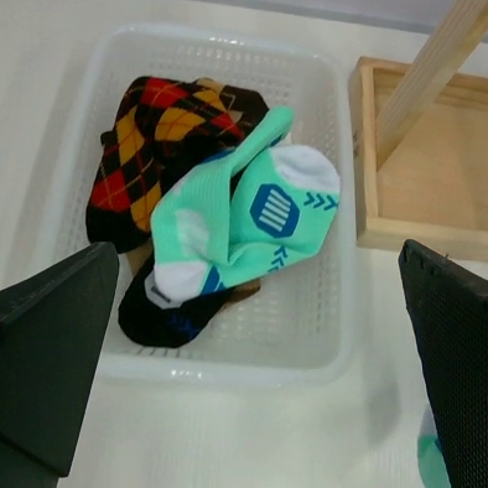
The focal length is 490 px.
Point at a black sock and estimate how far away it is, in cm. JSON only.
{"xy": [154, 326], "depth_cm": 44.3}
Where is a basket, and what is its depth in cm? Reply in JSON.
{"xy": [289, 336], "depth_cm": 48.6}
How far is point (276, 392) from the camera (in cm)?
46.3
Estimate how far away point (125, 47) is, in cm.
50.9
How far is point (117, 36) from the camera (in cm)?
49.8
